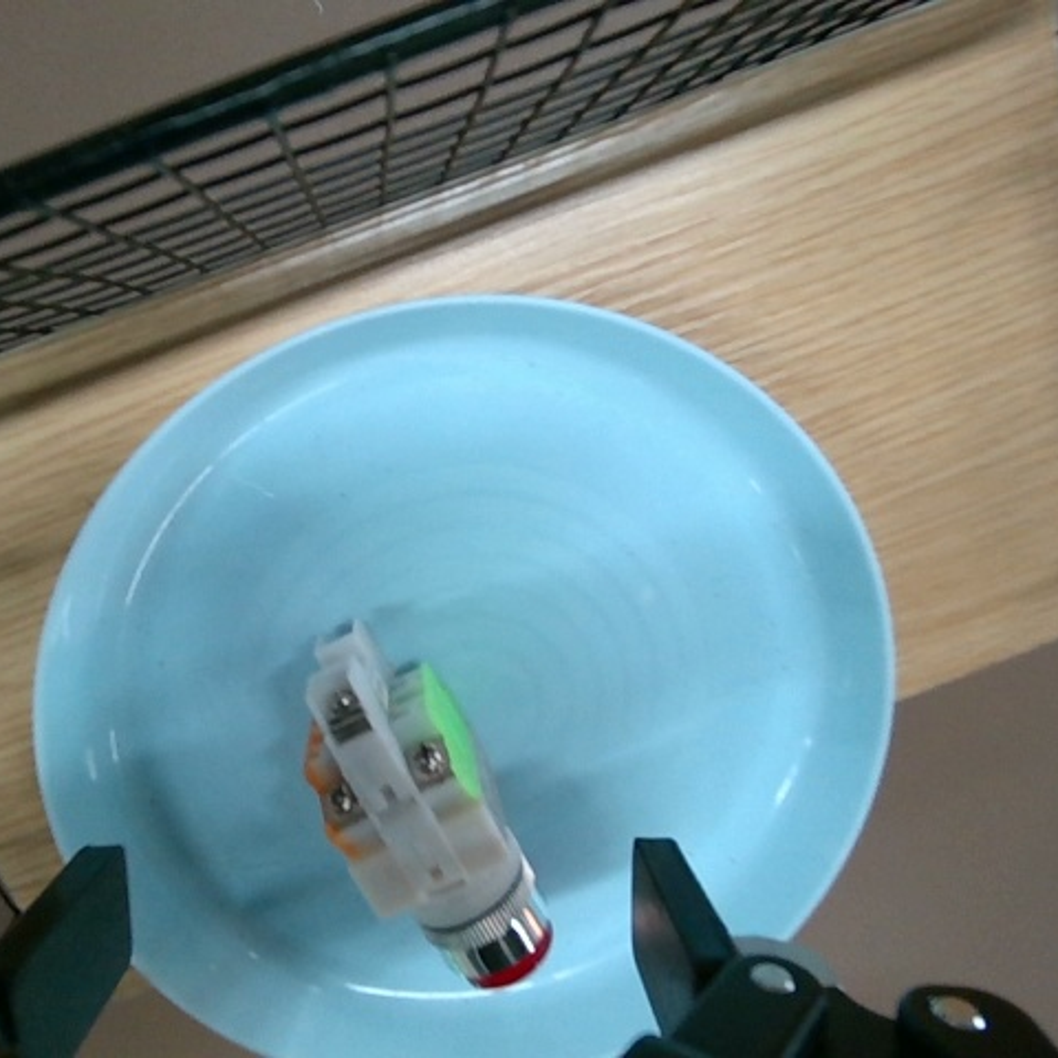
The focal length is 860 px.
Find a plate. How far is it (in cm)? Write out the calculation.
Position in the image: (607, 554)
Edges: (36, 676), (893, 676)
Size in the image = 893 - 36 = 857 px
Actual size ~ 18.5 cm
Depth = focal length * actual size / size in the image = 860 * 18.5 / 857 = 18.6 cm
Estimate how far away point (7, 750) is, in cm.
19.7
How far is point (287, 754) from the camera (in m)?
0.201
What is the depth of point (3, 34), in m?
0.299
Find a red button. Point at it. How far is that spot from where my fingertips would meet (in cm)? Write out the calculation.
Where the fingertips would meet: pixel (385, 861), depth ~ 16.4 cm
Red button: pixel (411, 805), depth ~ 16.4 cm
Ahead = object depth - fingertip depth = 16.4 - 16.4 = 0.0 cm
Right of the fingertips ~ 0.5 cm
Down from the fingertips ~ -1.1 cm
Distance = sqrt(ahead**2 + right**2 + down**2) = sqrt(0.0**2 + 0.5**2 + (-1.1)**2) = 1.2 cm
